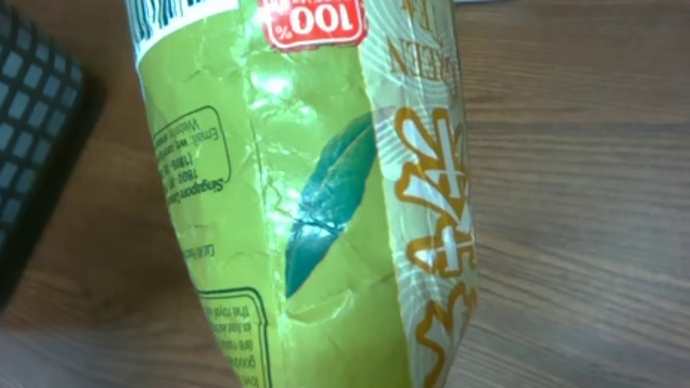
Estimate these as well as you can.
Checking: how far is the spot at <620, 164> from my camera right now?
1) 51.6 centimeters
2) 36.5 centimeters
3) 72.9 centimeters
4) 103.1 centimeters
2)
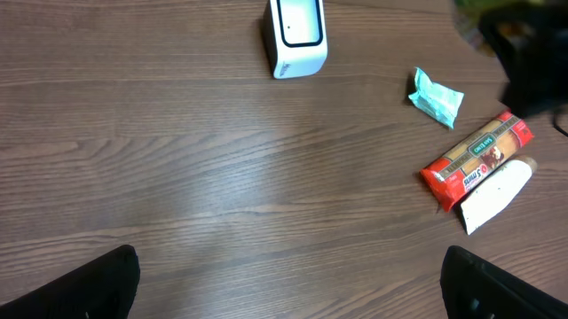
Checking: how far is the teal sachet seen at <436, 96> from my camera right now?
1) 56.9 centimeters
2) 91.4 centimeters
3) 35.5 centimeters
1)
